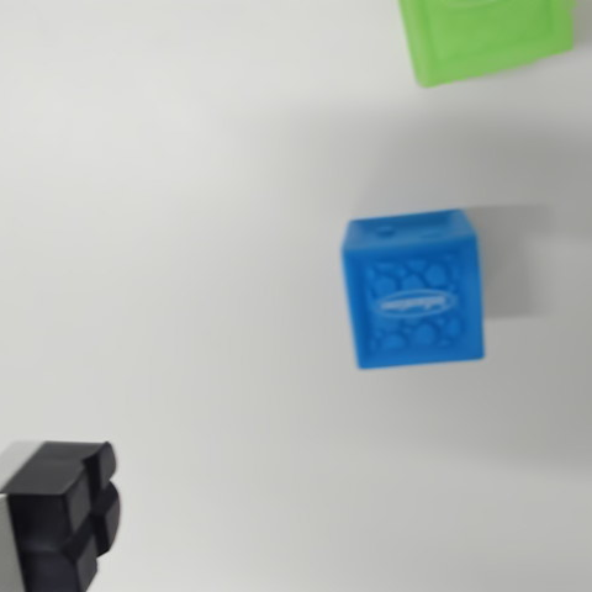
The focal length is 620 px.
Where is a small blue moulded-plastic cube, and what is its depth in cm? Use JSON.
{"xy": [413, 290], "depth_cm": 24.8}
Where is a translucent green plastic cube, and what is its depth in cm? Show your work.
Position in the image: (486, 37)
Opposite edges: (407, 43), (572, 43)
Span in the image = 572 - 407 = 165 px
Real span ~ 5.8 cm
Distance = focal length * real span / span in the image = 620 * 5.8 / 165 = 21.8 cm
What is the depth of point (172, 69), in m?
0.27
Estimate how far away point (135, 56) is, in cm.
26.9
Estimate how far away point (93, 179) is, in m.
0.29
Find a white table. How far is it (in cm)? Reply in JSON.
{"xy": [159, 247], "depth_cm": 29.5}
